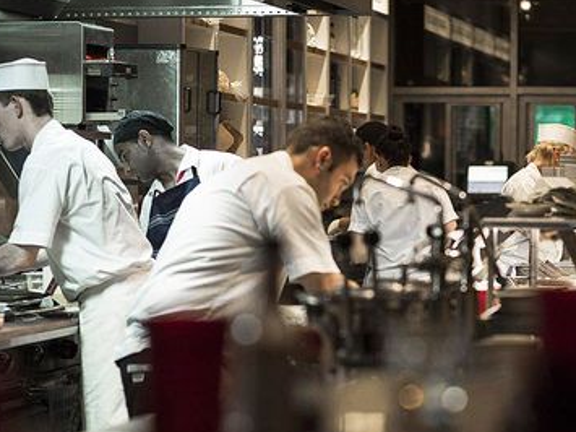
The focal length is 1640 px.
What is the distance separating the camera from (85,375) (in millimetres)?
5060

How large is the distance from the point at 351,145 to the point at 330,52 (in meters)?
8.13

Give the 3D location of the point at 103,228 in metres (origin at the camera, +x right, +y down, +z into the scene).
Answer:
(-0.57, 0.04, 5.03)

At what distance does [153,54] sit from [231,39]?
1986 mm

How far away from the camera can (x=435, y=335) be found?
259 cm

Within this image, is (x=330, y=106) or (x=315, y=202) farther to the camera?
(x=330, y=106)

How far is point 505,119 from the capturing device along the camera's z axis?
582 inches

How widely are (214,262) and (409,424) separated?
5.87 ft

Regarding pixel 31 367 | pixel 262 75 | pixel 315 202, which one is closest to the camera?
pixel 315 202

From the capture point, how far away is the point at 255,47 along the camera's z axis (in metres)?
9.76

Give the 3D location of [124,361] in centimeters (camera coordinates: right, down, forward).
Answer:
(-44, 39, 436)

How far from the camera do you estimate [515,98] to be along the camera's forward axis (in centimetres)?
1478

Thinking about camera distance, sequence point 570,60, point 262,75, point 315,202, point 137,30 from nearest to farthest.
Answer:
point 315,202 < point 137,30 < point 262,75 < point 570,60

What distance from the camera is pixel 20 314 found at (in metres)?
5.04

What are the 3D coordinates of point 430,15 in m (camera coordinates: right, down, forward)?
(1.29, -1.81, 14.85)

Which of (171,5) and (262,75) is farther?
(262,75)

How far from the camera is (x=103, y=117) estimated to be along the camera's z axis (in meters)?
6.09

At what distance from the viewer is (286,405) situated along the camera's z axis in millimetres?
1996

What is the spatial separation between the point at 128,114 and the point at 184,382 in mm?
4620

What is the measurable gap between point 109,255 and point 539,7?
10.3m

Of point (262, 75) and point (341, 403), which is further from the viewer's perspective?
point (262, 75)

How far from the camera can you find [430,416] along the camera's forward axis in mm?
2177

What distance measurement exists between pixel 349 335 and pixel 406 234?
4584mm
